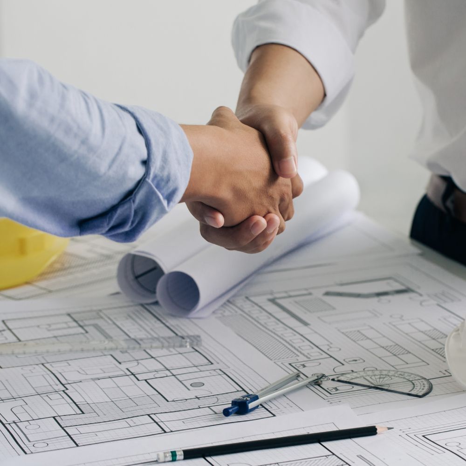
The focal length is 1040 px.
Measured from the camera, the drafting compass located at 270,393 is 0.829 metres away.
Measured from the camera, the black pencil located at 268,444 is 0.766 metres away.
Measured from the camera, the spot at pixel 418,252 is 1.140 metres away.
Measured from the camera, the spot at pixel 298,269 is 1.087 metres away.
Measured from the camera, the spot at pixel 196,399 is 0.828 metres away.
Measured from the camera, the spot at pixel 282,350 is 0.908 metres away.
